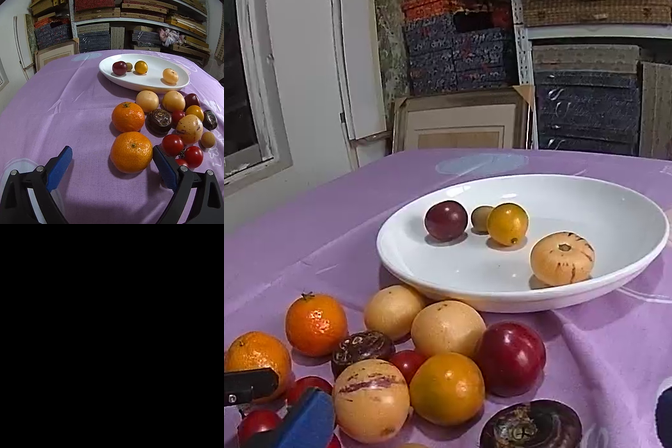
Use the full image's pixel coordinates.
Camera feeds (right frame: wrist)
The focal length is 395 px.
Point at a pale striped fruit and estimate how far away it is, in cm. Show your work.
Pixel: (563, 258)
Endpoints: (530, 265), (594, 252)
Apparent size = √((594 − 530)² + (265 − 252)²) = 65 px
True size ≈ 4.7 cm
Distance = focal length × true size / apparent size = 395 × 4.7 / 65 = 28.6 cm
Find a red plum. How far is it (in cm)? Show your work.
Pixel: (511, 358)
Endpoints: (498, 396), (522, 324)
Apparent size = √((522 − 498)² + (396 − 324)²) = 76 px
True size ≈ 4.2 cm
Distance = focal length × true size / apparent size = 395 × 4.2 / 76 = 21.8 cm
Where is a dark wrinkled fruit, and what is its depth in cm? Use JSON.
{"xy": [530, 441], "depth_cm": 16.8}
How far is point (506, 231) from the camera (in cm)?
34.8
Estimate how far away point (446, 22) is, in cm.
143.4
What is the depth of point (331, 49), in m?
1.315
